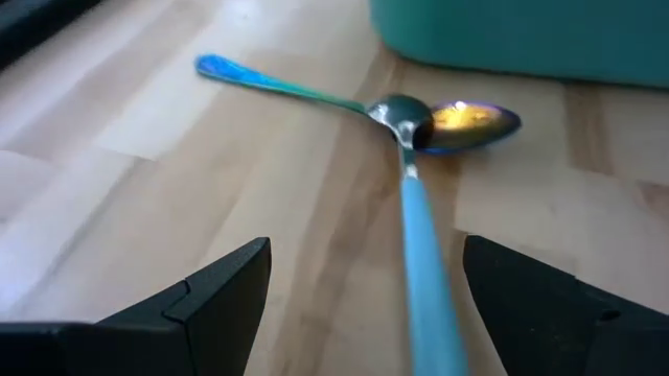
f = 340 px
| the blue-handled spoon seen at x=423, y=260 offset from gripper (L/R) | right by 1.9 centimetres |
